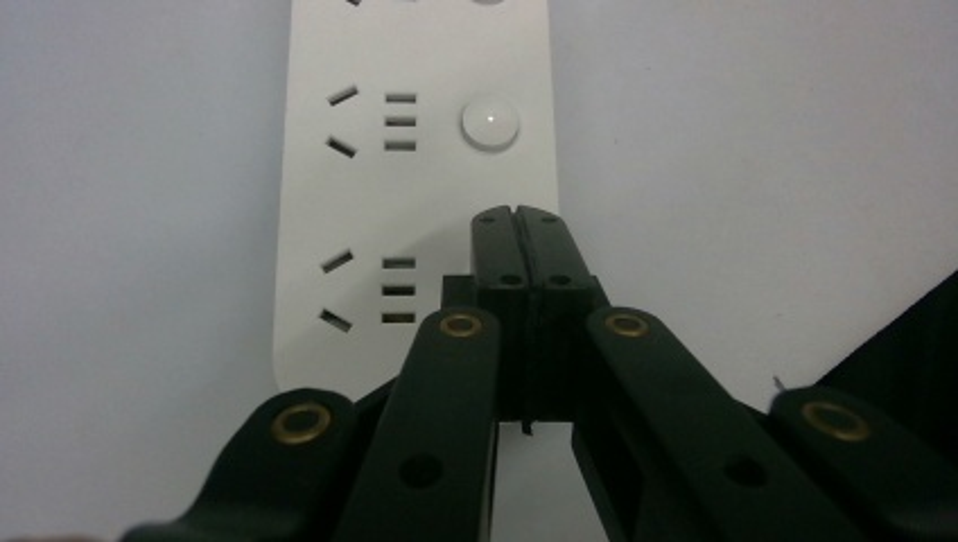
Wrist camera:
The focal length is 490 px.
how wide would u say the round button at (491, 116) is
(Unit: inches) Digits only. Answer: 0.5
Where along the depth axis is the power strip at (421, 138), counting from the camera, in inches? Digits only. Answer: 4.9
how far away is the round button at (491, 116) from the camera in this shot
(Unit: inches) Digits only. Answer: 5.0
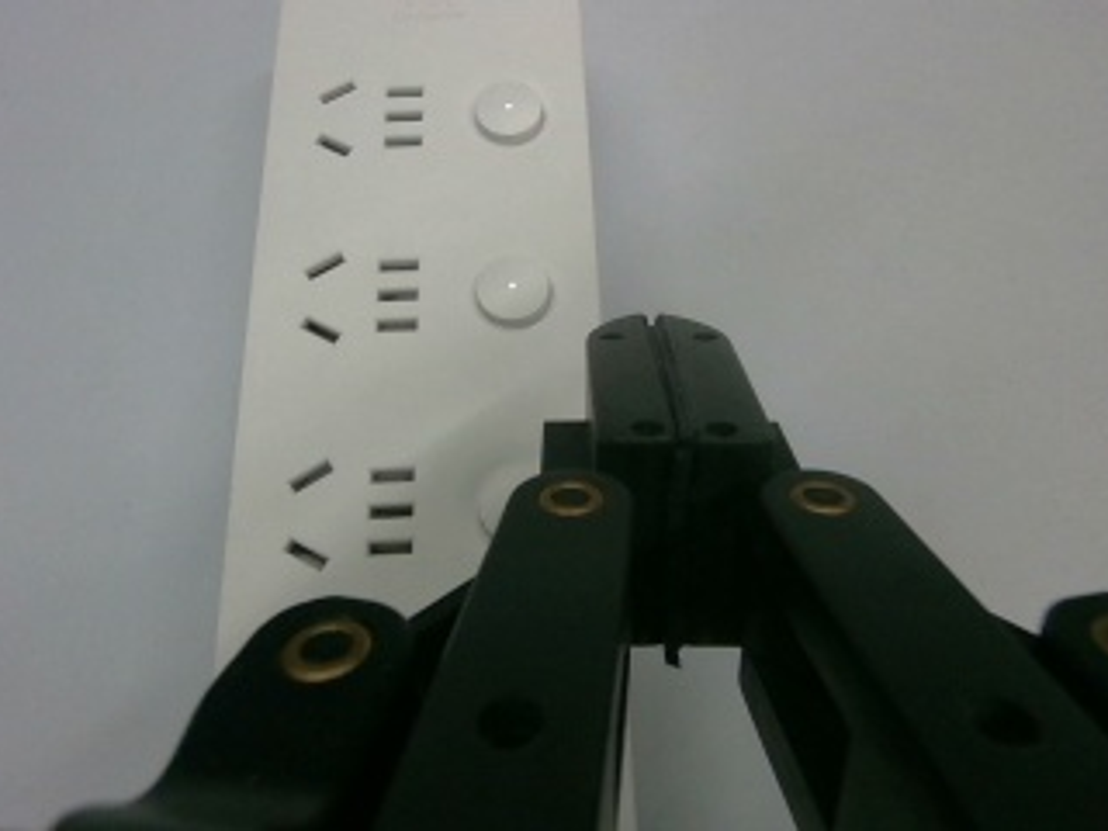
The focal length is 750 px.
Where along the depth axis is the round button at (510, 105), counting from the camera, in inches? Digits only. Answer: 6.4
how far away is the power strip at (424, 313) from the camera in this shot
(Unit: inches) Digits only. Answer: 5.8
